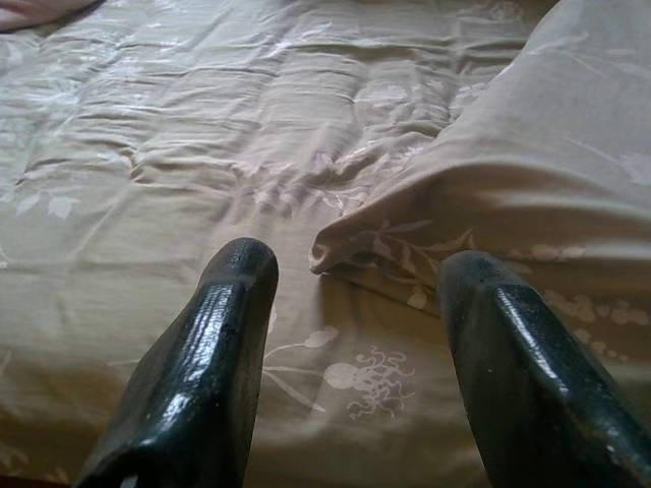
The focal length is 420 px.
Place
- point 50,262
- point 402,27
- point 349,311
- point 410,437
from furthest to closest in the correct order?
point 402,27, point 50,262, point 349,311, point 410,437

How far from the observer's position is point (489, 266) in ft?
0.29

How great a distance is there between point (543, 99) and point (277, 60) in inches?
16.88

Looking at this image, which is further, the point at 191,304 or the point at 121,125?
the point at 121,125

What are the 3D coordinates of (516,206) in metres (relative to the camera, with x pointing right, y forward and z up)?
(0.143, 0.314, 0.030)

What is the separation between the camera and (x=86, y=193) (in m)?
0.48

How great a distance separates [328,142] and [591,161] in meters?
0.30

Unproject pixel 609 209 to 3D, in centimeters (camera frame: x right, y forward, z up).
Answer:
(20.3, 29.6, 2.6)

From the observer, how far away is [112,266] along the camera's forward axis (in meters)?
0.42

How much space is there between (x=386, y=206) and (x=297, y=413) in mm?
191

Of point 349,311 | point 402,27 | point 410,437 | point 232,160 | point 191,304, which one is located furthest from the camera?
point 402,27

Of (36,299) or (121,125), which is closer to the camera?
(36,299)

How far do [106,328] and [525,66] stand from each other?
1.712ft

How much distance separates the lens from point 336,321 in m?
0.37

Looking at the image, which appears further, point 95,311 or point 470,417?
point 95,311

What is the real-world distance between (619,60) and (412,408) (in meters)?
0.43

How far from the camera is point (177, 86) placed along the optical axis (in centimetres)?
62.4

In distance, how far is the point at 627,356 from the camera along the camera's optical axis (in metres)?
0.29

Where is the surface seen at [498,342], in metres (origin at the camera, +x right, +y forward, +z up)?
(0.029, 0.071, -0.017)

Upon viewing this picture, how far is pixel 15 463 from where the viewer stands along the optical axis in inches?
16.89

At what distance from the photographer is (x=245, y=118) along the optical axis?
0.57m

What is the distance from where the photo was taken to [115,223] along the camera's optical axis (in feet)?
1.49

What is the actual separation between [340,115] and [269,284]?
0.52 m
